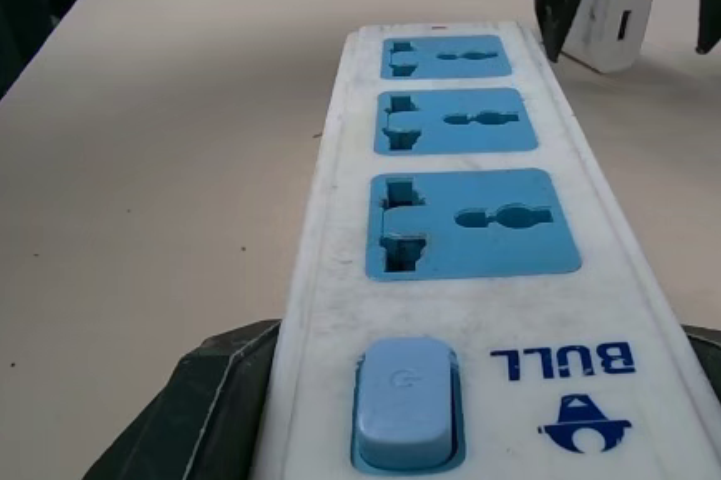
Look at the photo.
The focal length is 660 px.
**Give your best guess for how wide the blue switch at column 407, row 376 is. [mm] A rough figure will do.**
About 10 mm

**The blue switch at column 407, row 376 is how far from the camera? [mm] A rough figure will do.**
About 71 mm

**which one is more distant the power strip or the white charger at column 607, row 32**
The white charger

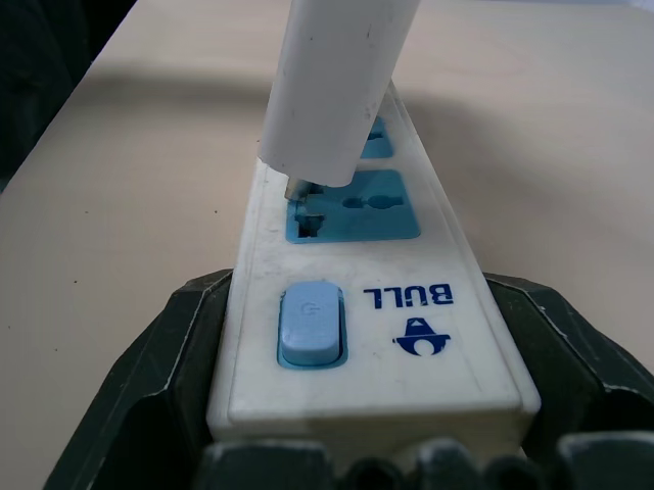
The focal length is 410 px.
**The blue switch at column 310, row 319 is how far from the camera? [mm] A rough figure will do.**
About 73 mm

